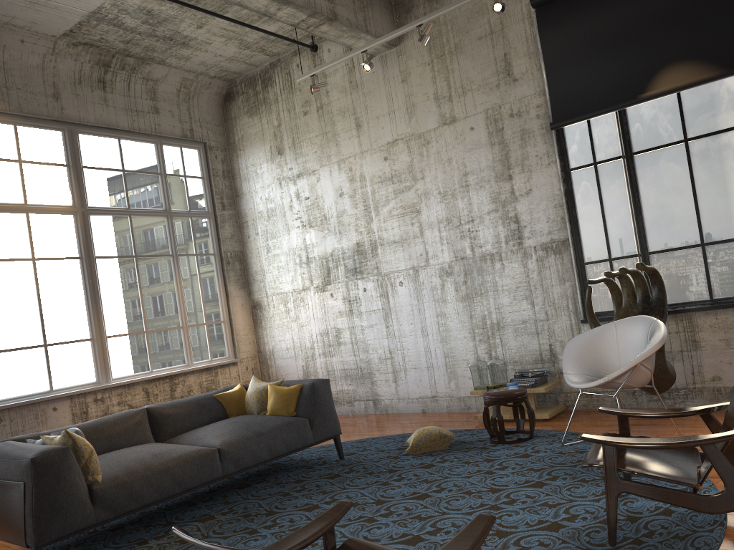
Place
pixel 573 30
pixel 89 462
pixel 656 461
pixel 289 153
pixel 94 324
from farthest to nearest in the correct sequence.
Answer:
pixel 289 153 → pixel 94 324 → pixel 573 30 → pixel 89 462 → pixel 656 461

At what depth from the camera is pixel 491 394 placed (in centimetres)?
597

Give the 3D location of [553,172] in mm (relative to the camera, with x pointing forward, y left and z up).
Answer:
(6951, -2035, 1350)

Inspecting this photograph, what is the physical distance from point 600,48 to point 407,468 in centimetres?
465

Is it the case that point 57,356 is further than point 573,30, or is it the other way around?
point 57,356

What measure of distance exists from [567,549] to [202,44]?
25.2ft

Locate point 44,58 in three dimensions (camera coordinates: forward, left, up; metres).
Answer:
(7.84, 3.98, 2.93)

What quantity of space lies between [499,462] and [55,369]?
5.38 meters

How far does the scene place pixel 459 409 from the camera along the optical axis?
7.89 m

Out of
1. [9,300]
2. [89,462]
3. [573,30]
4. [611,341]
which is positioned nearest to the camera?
[89,462]

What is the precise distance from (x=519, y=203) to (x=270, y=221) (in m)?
4.02

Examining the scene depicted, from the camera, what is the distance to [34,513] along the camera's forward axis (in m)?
4.02

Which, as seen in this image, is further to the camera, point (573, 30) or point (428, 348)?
point (428, 348)

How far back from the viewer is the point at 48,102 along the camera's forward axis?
25.9 ft

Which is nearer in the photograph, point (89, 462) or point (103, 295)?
point (89, 462)

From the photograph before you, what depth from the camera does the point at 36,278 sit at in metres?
7.55

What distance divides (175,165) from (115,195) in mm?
1165

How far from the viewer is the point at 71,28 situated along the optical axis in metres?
7.56

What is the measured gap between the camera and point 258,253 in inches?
388

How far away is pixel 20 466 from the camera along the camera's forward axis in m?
4.10

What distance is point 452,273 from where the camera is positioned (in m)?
7.80

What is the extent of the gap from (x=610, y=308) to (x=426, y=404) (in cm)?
263

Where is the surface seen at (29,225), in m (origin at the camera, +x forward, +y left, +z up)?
(7.57, 4.02, 0.83)
